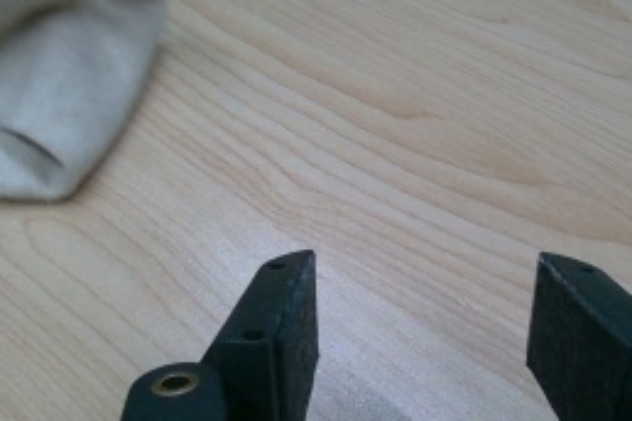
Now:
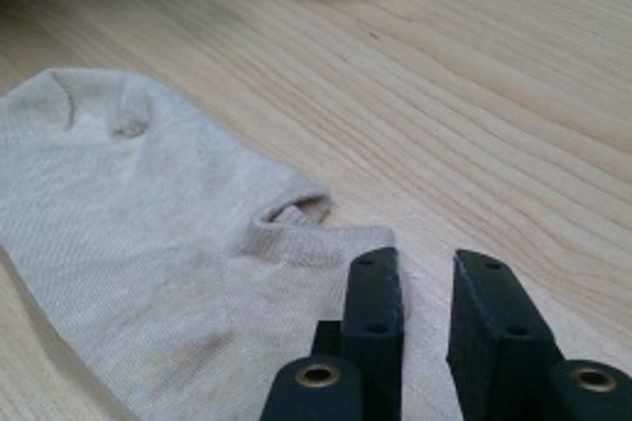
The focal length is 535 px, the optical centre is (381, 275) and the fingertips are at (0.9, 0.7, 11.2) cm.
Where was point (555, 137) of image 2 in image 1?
[310, 91]
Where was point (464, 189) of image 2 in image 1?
[208, 132]
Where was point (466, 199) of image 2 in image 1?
[209, 141]
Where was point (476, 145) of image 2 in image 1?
[230, 94]
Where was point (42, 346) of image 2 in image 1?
out of view
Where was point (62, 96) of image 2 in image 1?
out of view
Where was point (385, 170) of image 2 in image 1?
[130, 113]
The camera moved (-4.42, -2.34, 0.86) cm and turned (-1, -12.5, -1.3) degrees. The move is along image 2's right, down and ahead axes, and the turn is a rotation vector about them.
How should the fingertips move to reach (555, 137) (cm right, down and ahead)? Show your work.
Same point in image 1: (310, 91)
Lens distortion: small
Corrected for the turn = (310, 91) rotated by (1, 12.5, 1.3) degrees = (431, 81)
Shift in x = 431 - 555 = -124 px
Pixels from centre = 431 - 381 = 50 px
Depth = (focal length × move right - pixels from centre × move ahead) / shift = (535 × (-4.42) - 50 × 0.86) / (-124) = (-2364.7 - 43) / (-124) = -2407.7 / (-124) = 19.4 cm
Right of the camera = (x - centre x) × depth / focal length = (555 - 381) × 19.4 / 535 = 6.3 cm
Down from the camera = (y - centre y) × depth / focal length = (137 - 275) × 19.4 / 535 = -5.0 cm
Offset = (right, down, depth) - fingertips = (6.3, -5.0, 19.4) - (0.9, 0.7, 11.2) = (5.4, -5.7, 8.2) cm
Between the fingers? no
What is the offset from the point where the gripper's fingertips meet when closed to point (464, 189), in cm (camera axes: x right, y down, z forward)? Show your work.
Same point in image 1: (208, 132)
Lens distortion: small
Corrected for the turn = (208, 132) rotated by (1, 12.5, 1.3) degrees = (333, 126)
Shift in x = 333 - 464 = -131 px
Pixels from centre = 333 - 381 = -48 px
Depth = (focal length × move right - pixels from centre × move ahead) / shift = (535 × (-4.42) - (-48) × 0.86) / (-131) = (-2364.7 - (-41.28)) / (-131) = -2323.42 / (-131) = 17.7 cm
Right of the camera = (x - centre x) × depth / focal length = (464 - 381) × 17.7 / 535 = 2.7 cm
Down from the camera = (y - centre y) × depth / focal length = (189 - 275) × 17.7 / 535 = -2.8 cm
Offset = (right, down, depth) - fingertips = (2.7, -2.8, 17.7) - (0.9, 0.7, 11.2) = (1.8, -3.5, 6.5) cm
Between the fingers? no
